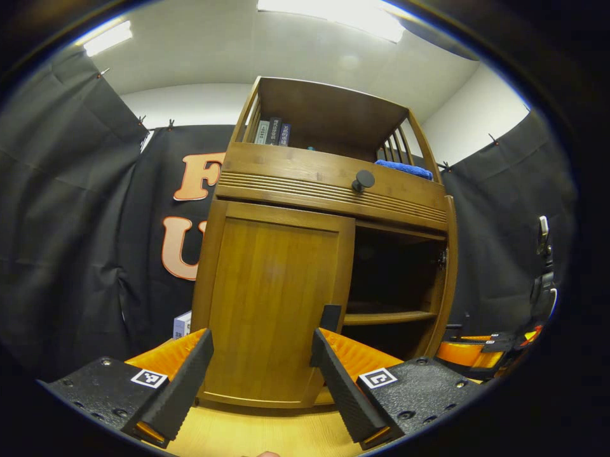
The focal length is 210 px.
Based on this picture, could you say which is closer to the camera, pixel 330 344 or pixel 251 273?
pixel 330 344

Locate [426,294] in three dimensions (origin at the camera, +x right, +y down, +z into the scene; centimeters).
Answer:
(34.3, 19.6, 46.1)

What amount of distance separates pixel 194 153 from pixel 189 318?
925 millimetres

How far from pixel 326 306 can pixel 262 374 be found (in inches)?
8.22

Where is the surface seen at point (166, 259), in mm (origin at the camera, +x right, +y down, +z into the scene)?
(-659, 171, 800)

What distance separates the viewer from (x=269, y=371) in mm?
303

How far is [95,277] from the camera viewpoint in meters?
0.501

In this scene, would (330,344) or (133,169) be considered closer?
(330,344)

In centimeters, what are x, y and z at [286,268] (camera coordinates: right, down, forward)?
(-3.2, 8.0, 35.5)

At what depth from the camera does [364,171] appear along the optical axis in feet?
1.265

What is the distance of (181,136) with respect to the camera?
0.928 meters

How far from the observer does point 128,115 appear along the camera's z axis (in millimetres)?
618

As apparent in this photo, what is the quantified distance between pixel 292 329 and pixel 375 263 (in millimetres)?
495

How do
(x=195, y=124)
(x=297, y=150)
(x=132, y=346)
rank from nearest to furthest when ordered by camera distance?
1. (x=297, y=150)
2. (x=132, y=346)
3. (x=195, y=124)

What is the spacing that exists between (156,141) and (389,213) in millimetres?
1287

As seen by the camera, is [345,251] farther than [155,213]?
No

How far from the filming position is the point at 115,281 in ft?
2.026

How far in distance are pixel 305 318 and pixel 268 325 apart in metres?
0.070

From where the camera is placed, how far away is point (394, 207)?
16.53 inches

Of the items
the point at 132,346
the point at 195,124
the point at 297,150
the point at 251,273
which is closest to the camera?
the point at 251,273

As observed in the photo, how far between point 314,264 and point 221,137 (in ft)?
3.263

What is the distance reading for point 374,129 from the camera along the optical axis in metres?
0.773

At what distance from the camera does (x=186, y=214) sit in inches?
33.30
